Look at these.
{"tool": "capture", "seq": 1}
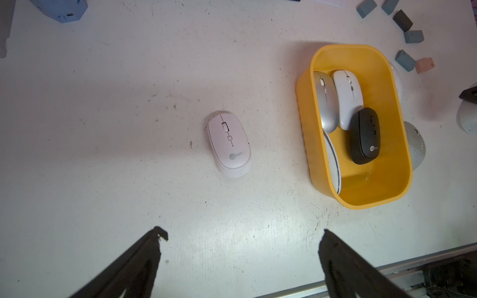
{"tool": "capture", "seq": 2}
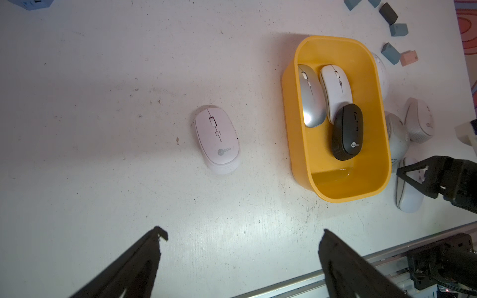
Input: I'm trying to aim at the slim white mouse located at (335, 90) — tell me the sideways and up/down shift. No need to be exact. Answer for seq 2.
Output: Roughly 7 inches right and 1 inch up.
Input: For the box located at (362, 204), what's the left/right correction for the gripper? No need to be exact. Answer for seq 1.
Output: My estimate is 7 inches right.
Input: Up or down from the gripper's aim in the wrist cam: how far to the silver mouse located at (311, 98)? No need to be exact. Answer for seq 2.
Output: Offset is 1 inch up.
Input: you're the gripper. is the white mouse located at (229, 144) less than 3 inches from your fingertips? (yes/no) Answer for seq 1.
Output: No
